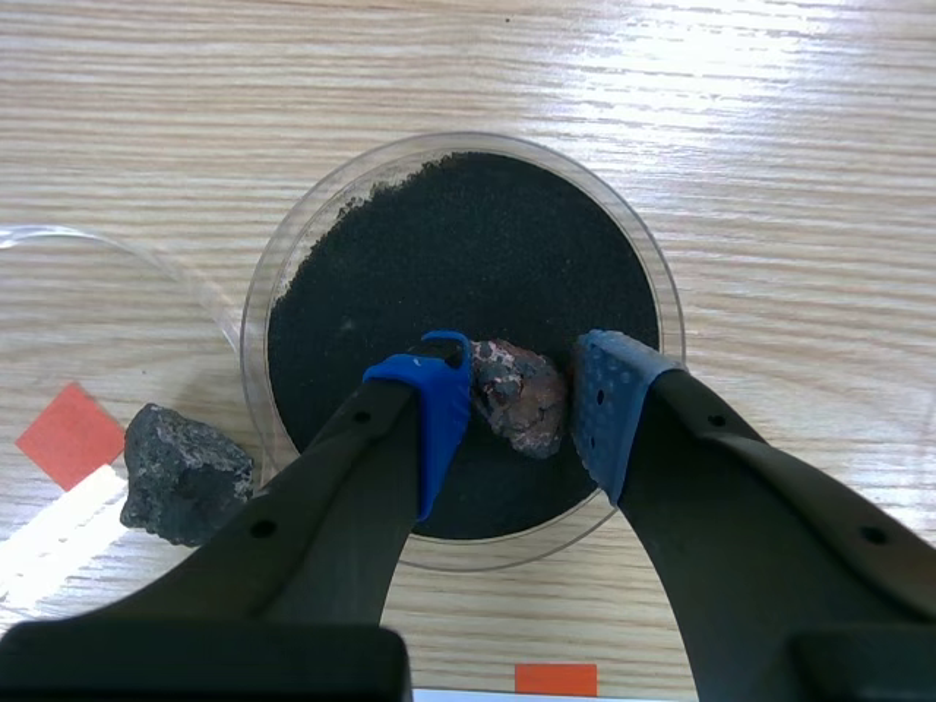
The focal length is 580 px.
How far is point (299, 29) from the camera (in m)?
0.13
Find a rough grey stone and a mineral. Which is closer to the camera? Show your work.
Rough grey stone: pixel (183, 473), depth ≈ 11.8 cm
Mineral: pixel (521, 402), depth ≈ 14.5 cm
Compare the depths: 11.8 < 14.5
Closer to the camera: rough grey stone
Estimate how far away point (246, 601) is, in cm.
6.5
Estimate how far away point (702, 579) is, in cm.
10.1
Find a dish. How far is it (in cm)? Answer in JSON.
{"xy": [256, 315], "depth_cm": 13.2}
